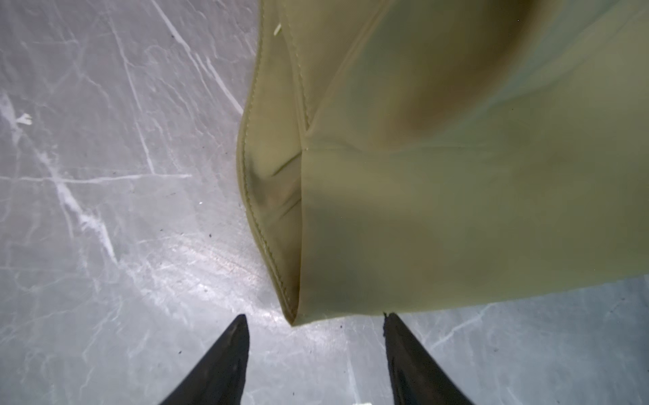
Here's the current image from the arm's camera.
the spot at x=285, y=241 distance from viewpoint (inches): 5.0
the spot at x=231, y=239–the spot at x=285, y=241 distance (inches): 1.3
depth to the spot at x=136, y=319 (inches): 5.2
camera-to-spot at x=74, y=216 distance (inches): 5.0
the spot at x=263, y=88 depth (inches): 5.0
viewer distance to the spot at x=184, y=63 (inches): 4.9
